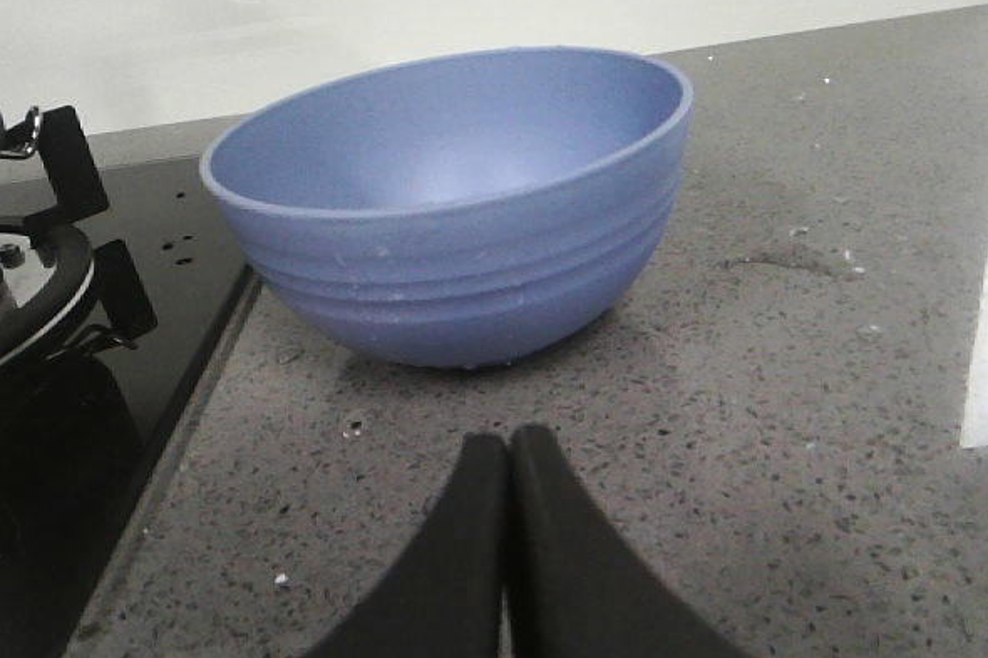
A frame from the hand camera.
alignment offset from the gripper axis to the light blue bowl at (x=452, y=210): 1.4 cm to the left, then 1.5 cm up
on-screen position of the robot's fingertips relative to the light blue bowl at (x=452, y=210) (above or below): below
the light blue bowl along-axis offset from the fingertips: 9.1 cm
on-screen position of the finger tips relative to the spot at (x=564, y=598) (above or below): above
